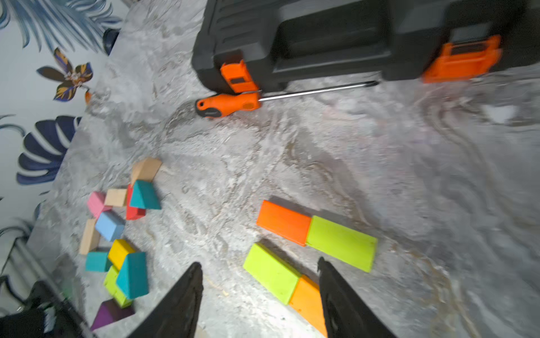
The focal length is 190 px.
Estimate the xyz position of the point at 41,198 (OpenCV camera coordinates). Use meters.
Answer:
(-0.608, 0.088, 0.520)

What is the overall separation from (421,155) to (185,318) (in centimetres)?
23.0

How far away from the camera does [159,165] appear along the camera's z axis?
339mm

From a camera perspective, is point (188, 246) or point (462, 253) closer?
point (462, 253)

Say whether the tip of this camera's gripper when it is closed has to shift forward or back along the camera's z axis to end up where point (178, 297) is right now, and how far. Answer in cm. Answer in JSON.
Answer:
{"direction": "back", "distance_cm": 2.4}

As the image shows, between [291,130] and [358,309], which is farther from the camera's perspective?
[291,130]

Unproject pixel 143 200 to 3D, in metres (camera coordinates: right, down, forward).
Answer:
(-0.187, 0.052, 0.300)

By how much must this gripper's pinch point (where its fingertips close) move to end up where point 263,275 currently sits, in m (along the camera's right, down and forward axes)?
(0.002, 0.061, 0.111)

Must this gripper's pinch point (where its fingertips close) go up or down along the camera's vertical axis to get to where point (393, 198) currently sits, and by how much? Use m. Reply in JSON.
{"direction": "up", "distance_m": 0.020}

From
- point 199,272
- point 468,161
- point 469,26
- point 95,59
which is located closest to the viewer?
point 199,272

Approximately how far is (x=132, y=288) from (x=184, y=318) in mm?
265

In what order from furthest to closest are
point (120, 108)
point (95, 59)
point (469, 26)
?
point (95, 59), point (120, 108), point (469, 26)

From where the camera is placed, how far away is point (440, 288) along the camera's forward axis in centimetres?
15.9

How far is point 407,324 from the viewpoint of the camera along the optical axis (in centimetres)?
16.1

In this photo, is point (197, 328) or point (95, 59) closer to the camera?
point (197, 328)

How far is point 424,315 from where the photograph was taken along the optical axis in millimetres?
159

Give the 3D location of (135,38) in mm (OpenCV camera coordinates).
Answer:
(-347, -326, 521)

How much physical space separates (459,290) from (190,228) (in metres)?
0.295

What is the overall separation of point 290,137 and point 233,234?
14.1cm

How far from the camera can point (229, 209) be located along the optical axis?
0.856 feet

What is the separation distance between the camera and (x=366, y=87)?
0.228m

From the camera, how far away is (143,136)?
38.6 centimetres

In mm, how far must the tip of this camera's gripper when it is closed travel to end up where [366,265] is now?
126

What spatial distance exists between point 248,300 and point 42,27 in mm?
774

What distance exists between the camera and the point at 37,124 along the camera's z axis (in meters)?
0.499

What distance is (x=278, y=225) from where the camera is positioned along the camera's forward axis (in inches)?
8.41

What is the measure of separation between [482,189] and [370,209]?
8.9 centimetres
